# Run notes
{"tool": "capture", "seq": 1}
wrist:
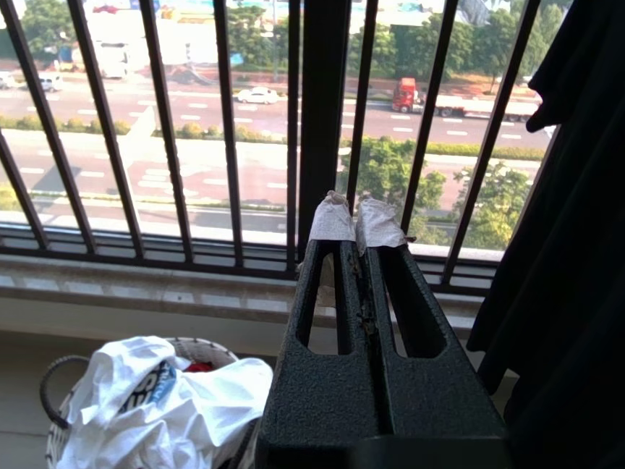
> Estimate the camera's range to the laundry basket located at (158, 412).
about 81.0 cm
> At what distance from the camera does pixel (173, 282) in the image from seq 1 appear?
about 118.5 cm
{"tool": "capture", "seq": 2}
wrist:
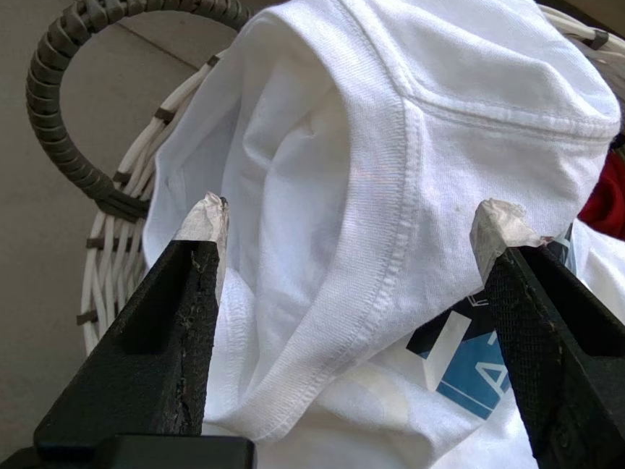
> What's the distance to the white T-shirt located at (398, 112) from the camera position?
about 15.8 cm
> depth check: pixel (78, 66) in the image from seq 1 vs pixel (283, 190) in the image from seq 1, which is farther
pixel (283, 190) in the image from seq 1
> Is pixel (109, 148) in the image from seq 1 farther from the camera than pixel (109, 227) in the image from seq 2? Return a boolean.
true
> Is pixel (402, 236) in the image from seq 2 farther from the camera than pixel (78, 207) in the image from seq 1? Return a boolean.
false
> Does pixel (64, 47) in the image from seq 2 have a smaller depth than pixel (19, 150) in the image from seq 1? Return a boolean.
true
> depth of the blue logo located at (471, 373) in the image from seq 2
about 18.7 cm
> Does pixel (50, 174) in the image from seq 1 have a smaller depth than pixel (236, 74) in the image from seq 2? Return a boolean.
false
